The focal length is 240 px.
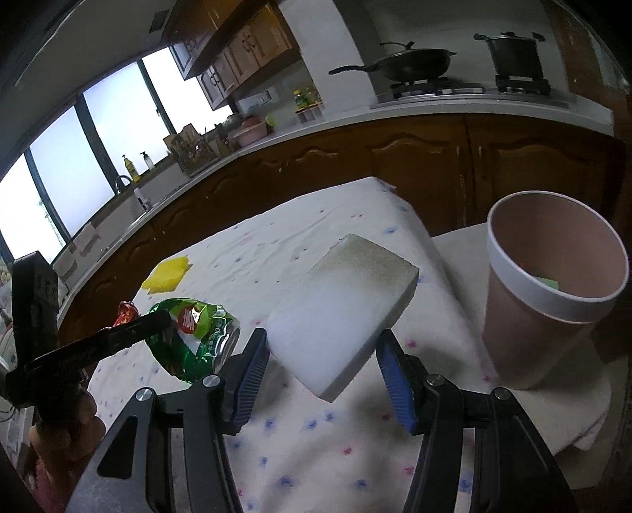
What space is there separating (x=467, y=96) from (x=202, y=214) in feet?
4.794

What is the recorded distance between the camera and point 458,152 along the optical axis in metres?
0.577

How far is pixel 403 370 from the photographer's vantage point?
0.079m

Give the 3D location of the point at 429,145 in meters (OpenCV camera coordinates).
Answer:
(0.340, -0.392, 0.632)

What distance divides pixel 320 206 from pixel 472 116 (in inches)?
20.42

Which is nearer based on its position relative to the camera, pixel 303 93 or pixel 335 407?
pixel 335 407

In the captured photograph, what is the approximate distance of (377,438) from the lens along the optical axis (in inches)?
5.41

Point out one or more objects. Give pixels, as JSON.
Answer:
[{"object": "bin", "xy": [553, 300]}]

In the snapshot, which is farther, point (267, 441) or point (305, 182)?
point (305, 182)

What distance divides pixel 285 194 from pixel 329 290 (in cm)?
132.2

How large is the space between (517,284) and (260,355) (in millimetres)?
221

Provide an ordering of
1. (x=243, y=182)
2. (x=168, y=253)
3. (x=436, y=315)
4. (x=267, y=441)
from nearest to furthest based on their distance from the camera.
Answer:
1. (x=267, y=441)
2. (x=436, y=315)
3. (x=168, y=253)
4. (x=243, y=182)

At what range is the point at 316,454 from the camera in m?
0.141

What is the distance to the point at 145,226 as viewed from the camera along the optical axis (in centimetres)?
113.1

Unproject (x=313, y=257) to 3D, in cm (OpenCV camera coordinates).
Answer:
(-1.0, -1.9, 33.7)

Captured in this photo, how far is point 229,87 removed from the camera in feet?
4.360

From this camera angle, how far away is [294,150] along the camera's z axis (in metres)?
1.070

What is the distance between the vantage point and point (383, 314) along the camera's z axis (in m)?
0.103
